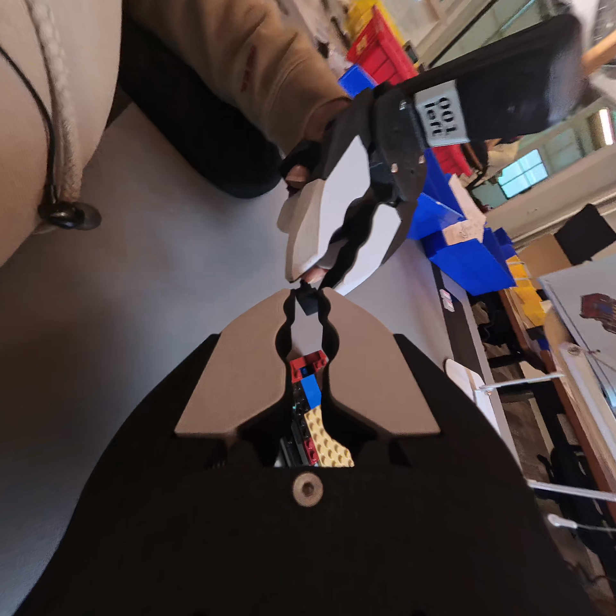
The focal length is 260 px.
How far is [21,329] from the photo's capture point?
12.6 cm

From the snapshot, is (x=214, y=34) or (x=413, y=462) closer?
(x=413, y=462)

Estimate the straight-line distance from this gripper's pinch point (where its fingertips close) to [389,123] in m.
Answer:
0.121

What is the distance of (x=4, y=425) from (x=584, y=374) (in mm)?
507

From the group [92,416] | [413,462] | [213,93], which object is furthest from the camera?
[213,93]

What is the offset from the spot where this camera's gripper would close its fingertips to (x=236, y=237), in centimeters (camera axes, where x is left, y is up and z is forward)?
(6.6, 5.7, 9.5)

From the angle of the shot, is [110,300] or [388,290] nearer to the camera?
[110,300]

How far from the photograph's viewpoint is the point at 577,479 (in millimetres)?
1290

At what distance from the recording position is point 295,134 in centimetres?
23.1

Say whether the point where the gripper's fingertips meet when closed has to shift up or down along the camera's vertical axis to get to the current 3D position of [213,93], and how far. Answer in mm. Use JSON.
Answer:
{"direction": "up", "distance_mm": 204}

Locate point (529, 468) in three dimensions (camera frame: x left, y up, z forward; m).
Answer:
(-2.269, -1.650, 2.651)

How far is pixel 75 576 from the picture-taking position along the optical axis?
0.139ft

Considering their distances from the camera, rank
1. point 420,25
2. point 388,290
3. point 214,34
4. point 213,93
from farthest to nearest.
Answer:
point 420,25, point 388,290, point 213,93, point 214,34

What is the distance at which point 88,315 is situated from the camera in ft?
0.477

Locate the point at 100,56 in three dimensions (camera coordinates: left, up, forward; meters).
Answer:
(0.100, 0.121, 0.124)

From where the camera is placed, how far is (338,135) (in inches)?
5.57

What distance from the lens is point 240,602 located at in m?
0.037

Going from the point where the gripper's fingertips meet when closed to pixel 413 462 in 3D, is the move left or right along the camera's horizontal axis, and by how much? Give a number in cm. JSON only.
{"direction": "right", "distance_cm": 2.4}

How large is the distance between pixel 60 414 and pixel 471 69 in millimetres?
273

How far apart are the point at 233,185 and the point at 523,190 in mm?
6149

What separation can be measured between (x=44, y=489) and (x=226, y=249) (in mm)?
178

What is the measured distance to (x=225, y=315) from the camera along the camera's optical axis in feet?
0.661

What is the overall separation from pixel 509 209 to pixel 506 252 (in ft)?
10.145

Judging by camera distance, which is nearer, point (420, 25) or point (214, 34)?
point (214, 34)

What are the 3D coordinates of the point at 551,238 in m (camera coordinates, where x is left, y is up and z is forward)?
(-1.604, 0.459, 1.699)

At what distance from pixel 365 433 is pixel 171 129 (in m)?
0.274

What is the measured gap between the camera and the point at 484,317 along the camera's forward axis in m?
2.727
